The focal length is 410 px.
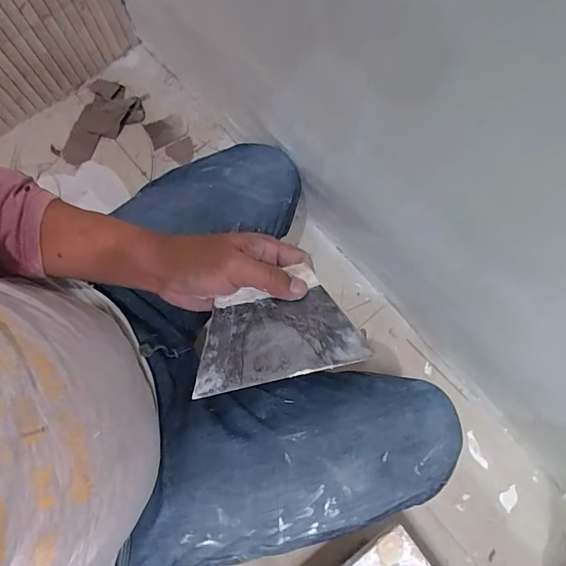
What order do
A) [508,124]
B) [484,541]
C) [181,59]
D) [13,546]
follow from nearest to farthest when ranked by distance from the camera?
[13,546]
[508,124]
[484,541]
[181,59]

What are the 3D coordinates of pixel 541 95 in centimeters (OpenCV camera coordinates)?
(24.1, -17.5, 38.7)

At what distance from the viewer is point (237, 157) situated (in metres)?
0.62

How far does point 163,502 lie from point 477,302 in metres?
0.46

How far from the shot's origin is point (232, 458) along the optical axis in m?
0.42

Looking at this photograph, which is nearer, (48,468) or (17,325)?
(48,468)

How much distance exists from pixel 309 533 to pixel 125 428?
0.23 meters

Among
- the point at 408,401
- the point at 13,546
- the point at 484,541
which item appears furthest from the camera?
the point at 484,541

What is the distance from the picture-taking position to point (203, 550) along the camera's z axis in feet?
1.36

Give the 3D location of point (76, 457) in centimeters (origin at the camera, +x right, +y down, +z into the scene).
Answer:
(-14.1, 12.0, 28.3)

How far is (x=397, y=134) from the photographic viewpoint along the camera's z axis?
0.41 metres

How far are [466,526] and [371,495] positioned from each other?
37.5 cm

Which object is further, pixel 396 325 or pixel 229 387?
pixel 396 325

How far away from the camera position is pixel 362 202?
0.58 m

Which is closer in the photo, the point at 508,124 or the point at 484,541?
the point at 508,124

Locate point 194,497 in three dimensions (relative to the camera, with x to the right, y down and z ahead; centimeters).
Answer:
(-8.8, 21.2, 40.8)

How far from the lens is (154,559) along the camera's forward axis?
40.5 centimetres

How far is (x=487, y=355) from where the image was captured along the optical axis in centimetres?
63.2

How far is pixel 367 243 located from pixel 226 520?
1.477ft

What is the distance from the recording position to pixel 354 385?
1.633ft

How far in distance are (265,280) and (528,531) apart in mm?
679

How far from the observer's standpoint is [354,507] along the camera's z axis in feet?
1.42

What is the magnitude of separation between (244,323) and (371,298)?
0.47 m
